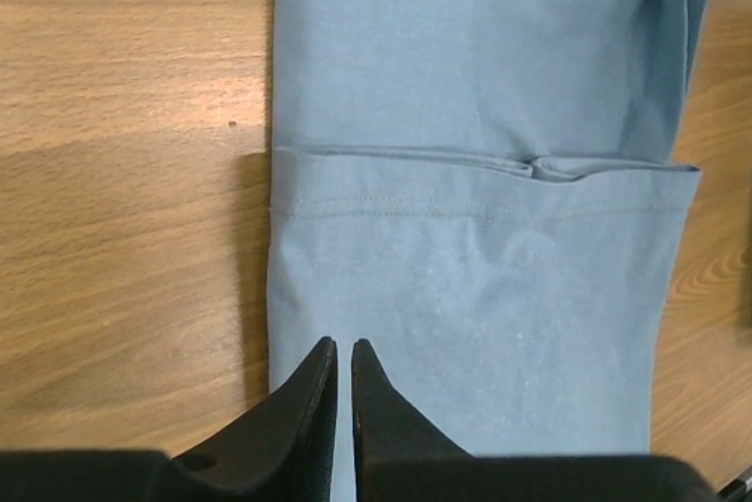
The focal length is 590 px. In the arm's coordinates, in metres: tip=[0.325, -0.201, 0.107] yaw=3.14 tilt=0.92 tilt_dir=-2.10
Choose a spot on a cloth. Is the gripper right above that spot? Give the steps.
Cloth: at (481, 65)
Going straight down, the gripper lands at: (219, 303)
Error right in the image ≈ 0.126 m
Error up in the image ≈ 0.102 m
Image right, in the arm's axes = (cos(yaw), sin(yaw)) = (cos(3.14), sin(3.14)) = (-1.000, 0.002)
Image up, in the arm's axes = (-sin(yaw), cos(yaw)) = (-0.002, -1.000)
Move = error right · image right + error up · image up = 0.126 · (-1.000, 0.002) + 0.102 · (-0.002, -1.000) = (-0.126, -0.102) m
Target = tip + move = (0.325, -0.201) + (-0.126, -0.102) = (0.199, -0.303) m
Distance to move = √((-0.126)² + (-0.102)²) = 0.162 m
Lined up (within 0.02 m)? 0.162 ≥ 0.02, so no
